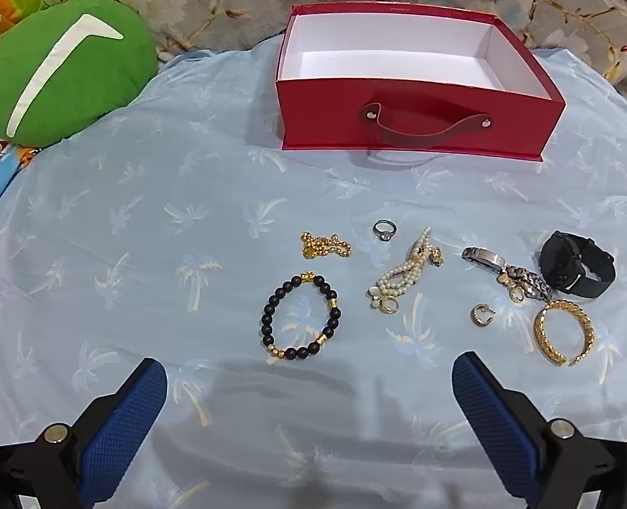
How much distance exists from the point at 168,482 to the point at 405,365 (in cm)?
18.2

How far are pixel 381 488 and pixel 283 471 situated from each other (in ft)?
0.202

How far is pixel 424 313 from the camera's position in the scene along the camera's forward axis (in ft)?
0.826

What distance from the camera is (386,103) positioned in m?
0.328

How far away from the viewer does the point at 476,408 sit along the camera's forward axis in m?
0.091

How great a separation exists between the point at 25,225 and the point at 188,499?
394mm

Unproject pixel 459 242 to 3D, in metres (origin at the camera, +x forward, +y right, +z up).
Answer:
(0.292, 0.130, 0.010)

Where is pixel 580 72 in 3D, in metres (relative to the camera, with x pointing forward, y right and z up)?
(0.459, 0.521, 0.354)

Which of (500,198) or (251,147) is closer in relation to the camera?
(500,198)

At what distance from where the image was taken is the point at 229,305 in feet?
0.868

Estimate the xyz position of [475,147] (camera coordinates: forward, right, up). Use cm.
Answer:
(36.5, 19.0, 12.6)

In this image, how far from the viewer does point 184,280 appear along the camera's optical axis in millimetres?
282

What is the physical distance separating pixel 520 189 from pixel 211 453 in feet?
1.261

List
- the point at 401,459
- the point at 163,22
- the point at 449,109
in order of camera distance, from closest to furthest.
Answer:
the point at 401,459
the point at 449,109
the point at 163,22

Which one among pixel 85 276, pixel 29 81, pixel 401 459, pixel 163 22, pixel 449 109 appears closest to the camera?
pixel 401 459

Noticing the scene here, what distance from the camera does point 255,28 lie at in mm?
547

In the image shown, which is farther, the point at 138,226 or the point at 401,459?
the point at 138,226

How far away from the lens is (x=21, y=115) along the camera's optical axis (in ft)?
1.301

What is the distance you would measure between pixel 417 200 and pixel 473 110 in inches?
4.77

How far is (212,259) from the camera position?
29.4 centimetres

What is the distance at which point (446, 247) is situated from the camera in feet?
0.948

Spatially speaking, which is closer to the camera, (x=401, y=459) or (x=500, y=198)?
(x=401, y=459)

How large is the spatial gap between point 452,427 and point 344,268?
0.149m
